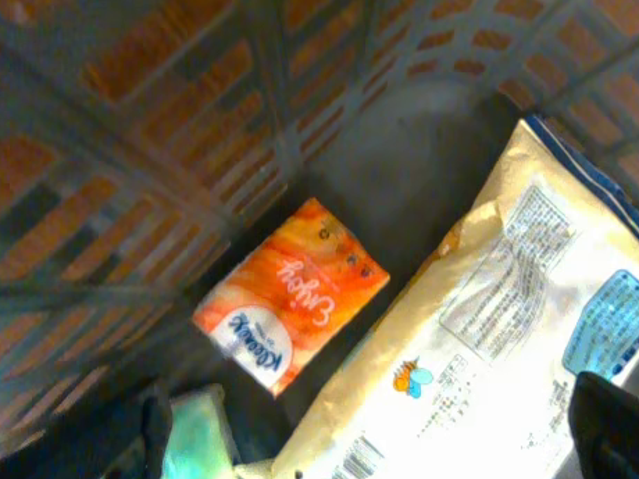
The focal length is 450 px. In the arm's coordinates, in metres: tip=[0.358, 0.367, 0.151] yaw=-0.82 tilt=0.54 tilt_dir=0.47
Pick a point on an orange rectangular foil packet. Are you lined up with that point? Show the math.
Orange rectangular foil packet: at (291, 314)
Going straight down, the gripper lands at: (326, 328)
Offset right in the image ≈ -0.015 m
Offset up in the image ≈ 0.006 m
Image right, in the arm's axes = (cos(yaw), sin(yaw)) = (cos(-0.82), sin(-0.82)) = (0.682, -0.731)
Image up, in the arm's axes = (-sin(yaw), cos(yaw)) = (0.731, 0.682)
Move = offset right · image right + offset up · image up = -0.015 · (0.682, -0.731) + 0.006 · (0.731, 0.682) = (-0.006, 0.015) m
Goal = tip + move = (0.358, 0.367) + (-0.006, 0.015) = (0.352, 0.382) m
Distance to move = √((-0.006)² + 0.015²) = 0.016 m
Lined up (within 0.02 m)? 0.016 < 0.02, so yes
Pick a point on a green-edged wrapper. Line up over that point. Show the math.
Green-edged wrapper: at (199, 426)
Going straight down, the gripper lands at: (326, 328)
Offset right in the image ≈ -0.052 m
Offset up in the image ≈ -0.041 m
Image right, in the arm's axes = (cos(yaw), sin(yaw)) = (cos(-0.82), sin(-0.82)) = (0.682, -0.731)
Image up, in the arm's axes = (-sin(yaw), cos(yaw)) = (0.731, 0.682)
Move = offset right · image right + offset up · image up = -0.052 · (0.682, -0.731) + (-0.041) · (0.731, 0.682) = (-0.065, 0.010) m
Goal = tip + move = (0.358, 0.367) + (-0.065, 0.010) = (0.293, 0.377) m
Distance to move = √((-0.065)² + 0.010²) = 0.066 m
Lined up to begin with (within 0.02 m)? 0.066 ≥ 0.02, so no
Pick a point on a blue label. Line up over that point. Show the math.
Blue label: at (616, 324)
Going straight down, the gripper lands at: (326, 328)
Offset right in the image ≈ 0.141 m
Offset up in the image ≈ -0.001 m
Image right, in the arm's axes = (cos(yaw), sin(yaw)) = (cos(-0.82), sin(-0.82)) = (0.682, -0.731)
Image up, in the arm's axes = (-sin(yaw), cos(yaw)) = (0.731, 0.682)
Move = offset right · image right + offset up · image up = 0.141 · (0.682, -0.731) + (-0.001) · (0.731, 0.682) = (0.095, -0.104) m
Goal = tip + move = (0.358, 0.367) + (0.095, -0.104) = (0.453, 0.263) m
Distance to move = √(0.095² + (-0.104)²) = 0.141 m
Lined up to begin with (within 0.02 m)? 0.141 ≥ 0.02, so no
